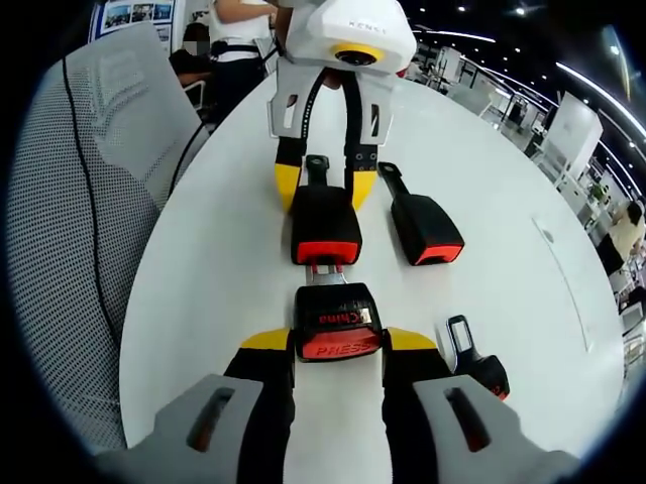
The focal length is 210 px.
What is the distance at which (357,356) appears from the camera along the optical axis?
115mm

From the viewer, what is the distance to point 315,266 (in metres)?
0.156

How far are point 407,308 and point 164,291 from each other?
19.1 centimetres

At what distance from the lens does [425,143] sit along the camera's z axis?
0.363 metres

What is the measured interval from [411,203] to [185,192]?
241mm

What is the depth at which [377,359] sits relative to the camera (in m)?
0.125

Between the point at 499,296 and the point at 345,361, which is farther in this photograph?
the point at 499,296

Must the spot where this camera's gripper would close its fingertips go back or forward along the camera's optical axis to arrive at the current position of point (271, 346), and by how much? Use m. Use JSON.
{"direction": "back", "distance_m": 0.040}

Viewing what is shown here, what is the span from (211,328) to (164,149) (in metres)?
0.252

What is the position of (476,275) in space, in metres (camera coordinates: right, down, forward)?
(0.151, 0.035, 0.181)

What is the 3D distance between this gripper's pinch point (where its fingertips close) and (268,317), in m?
0.047

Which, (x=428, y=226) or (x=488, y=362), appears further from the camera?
(x=428, y=226)

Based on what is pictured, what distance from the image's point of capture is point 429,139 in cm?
38.2

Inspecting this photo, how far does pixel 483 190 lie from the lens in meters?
0.298

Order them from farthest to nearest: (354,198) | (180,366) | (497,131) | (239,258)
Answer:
(497,131) → (354,198) → (239,258) → (180,366)

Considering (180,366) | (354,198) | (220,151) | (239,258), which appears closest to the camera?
(180,366)

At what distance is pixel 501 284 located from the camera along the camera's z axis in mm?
178

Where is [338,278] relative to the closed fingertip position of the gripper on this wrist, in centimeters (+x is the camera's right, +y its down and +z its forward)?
(0.2, -3.5, 2.5)

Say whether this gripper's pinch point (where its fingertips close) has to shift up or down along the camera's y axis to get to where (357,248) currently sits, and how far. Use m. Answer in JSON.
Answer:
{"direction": "up", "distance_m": 0.057}

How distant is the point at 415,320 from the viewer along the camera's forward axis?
0.147 metres

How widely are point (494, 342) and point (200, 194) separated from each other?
0.329m

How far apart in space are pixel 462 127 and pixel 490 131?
0.274m

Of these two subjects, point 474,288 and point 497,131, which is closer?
point 474,288

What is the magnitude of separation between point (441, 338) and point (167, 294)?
0.706ft

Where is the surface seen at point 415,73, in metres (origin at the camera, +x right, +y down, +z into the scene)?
(1.612, -3.185, 2.881)

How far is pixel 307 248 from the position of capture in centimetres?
14.7

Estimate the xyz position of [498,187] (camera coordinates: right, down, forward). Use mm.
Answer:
(335, -109, 321)
